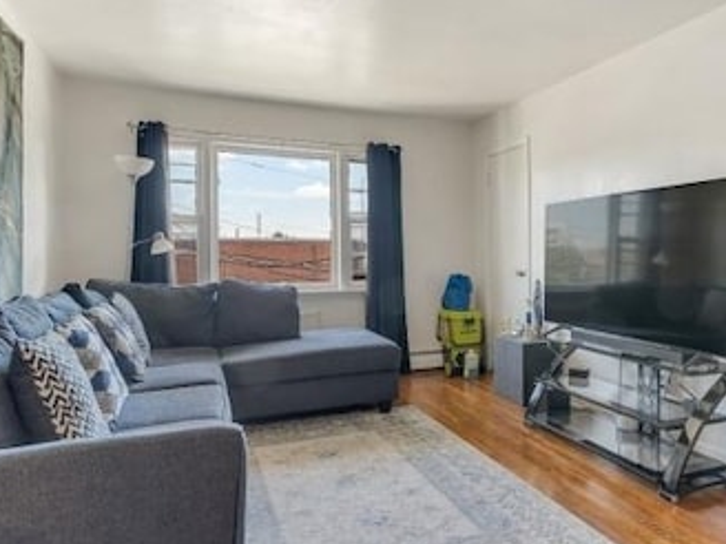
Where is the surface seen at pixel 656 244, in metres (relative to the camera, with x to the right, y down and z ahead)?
(1.47, -0.14, 2.66)

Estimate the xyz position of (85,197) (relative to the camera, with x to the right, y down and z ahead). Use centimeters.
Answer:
(-197, -55, 450)

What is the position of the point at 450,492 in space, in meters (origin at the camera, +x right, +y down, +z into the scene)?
(0.41, 0.99, 2.58)

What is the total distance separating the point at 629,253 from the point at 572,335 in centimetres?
77

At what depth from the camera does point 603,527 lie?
2.18 metres

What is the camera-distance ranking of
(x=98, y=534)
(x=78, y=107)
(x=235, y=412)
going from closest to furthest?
1. (x=98, y=534)
2. (x=235, y=412)
3. (x=78, y=107)

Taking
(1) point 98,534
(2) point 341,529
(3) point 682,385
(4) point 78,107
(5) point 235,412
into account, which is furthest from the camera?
(4) point 78,107

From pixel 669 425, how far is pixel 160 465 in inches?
85.0

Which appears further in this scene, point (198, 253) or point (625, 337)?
point (198, 253)

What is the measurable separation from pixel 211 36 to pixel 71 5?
2.21ft

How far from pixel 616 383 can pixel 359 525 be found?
1882 mm

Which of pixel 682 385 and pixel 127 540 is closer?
pixel 127 540

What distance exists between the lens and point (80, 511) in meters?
1.52

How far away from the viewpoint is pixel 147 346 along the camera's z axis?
140 inches

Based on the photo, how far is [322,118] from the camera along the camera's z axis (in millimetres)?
4954

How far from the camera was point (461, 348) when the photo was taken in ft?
16.2

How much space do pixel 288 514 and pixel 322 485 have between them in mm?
287

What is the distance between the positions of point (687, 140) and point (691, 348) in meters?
1.18

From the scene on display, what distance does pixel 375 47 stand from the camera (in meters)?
3.44

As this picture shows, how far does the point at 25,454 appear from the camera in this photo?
1.51 meters

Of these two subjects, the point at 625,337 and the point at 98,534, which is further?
the point at 625,337

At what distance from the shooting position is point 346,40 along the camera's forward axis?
3.35m

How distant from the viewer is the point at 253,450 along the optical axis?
3.29 metres
